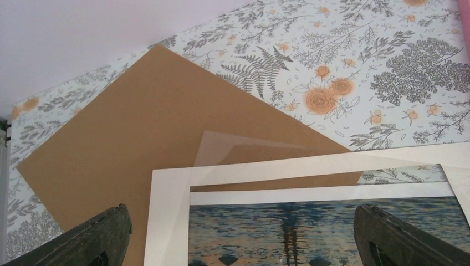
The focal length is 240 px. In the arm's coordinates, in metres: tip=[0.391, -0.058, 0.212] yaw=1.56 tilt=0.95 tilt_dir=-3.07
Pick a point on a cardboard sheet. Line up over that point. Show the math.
Cardboard sheet: pixel (132, 135)
Spot straight below the gripper: (262, 249)
Offset right in the image ~ -0.186 m
Offset up in the image ~ 0.157 m
Image right, in the arm's axes = (cos(yaw), sin(yaw)) = (cos(1.56), sin(1.56)) = (0.011, 1.000)
Image up, in the arm's axes = (-sin(yaw), cos(yaw)) = (-1.000, 0.011)
Move = offset right * image right + offset up * image up = -0.186 * (0.011, 1.000) + 0.157 * (-1.000, 0.011) = (-0.159, -0.184) m
Target = tip + move = (0.391, -0.058) + (-0.159, -0.184) = (0.232, -0.242) m
Length of the move = sqrt((-0.159)**2 + (-0.184)**2) = 0.243 m
Lined up before the move (within 0.02 m)? 0.243 >= 0.02, so no
